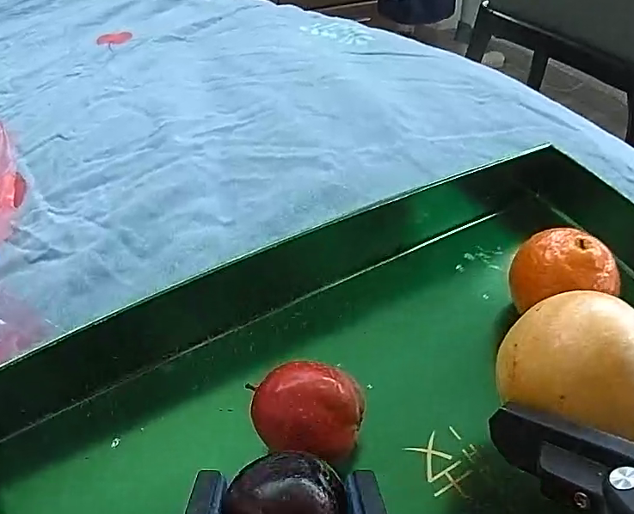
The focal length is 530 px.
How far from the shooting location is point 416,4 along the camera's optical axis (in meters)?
1.407

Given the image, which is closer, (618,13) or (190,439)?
(190,439)

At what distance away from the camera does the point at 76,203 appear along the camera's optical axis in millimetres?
259

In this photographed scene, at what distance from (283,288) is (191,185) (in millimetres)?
97

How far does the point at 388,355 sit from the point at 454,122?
0.627 feet

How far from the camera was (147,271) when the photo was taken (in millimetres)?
220

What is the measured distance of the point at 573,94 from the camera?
162.2 centimetres

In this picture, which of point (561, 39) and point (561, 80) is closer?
point (561, 39)

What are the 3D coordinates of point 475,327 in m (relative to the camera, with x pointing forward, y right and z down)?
(0.201, 0.063, 0.026)

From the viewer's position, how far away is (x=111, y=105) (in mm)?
358

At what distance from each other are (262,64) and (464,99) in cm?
15.8

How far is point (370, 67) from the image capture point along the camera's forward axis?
1.310 ft

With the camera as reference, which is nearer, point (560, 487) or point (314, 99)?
point (560, 487)

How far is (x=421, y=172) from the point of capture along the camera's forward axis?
10.85 inches

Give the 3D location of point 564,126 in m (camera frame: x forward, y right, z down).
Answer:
(0.322, 0.166, -0.093)

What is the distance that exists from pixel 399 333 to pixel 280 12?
1.612ft

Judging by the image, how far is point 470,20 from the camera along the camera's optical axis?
158.9cm

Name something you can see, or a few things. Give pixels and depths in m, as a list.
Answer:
- green tray (191, 338): 0.190 m
- dark plum (286, 510): 0.095 m
